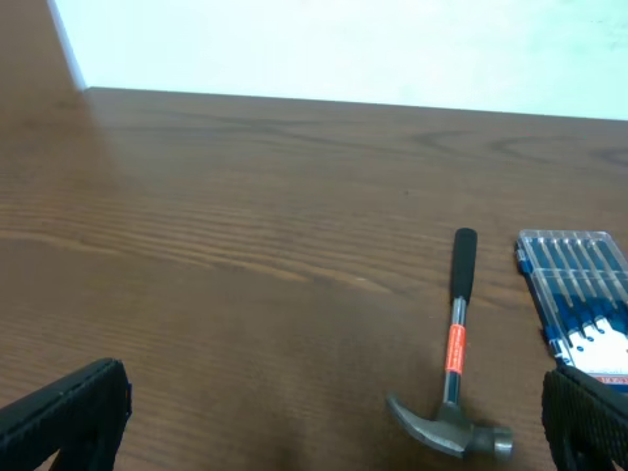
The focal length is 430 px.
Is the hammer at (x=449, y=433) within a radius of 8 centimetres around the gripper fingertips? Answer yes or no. no
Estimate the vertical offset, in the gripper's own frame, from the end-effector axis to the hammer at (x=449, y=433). down by 10.9 centimetres
